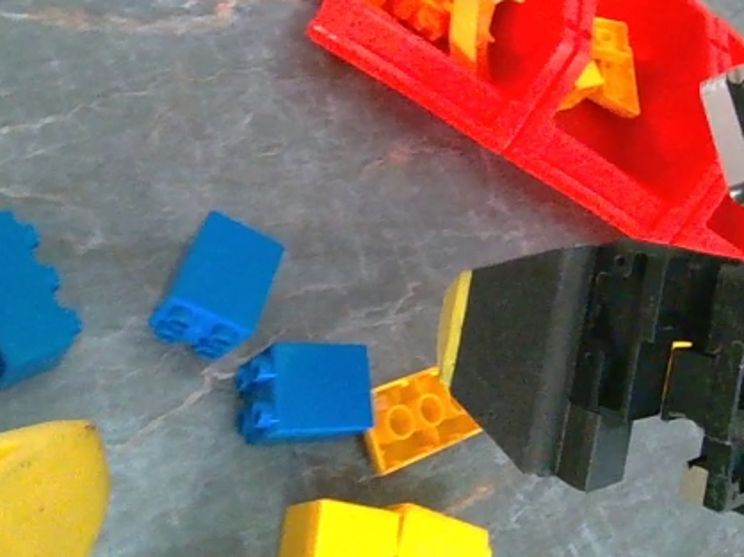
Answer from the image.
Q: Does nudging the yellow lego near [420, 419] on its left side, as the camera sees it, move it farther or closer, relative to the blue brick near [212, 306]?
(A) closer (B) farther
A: B
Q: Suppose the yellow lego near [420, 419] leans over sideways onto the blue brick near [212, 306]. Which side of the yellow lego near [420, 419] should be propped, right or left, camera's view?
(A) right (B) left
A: B
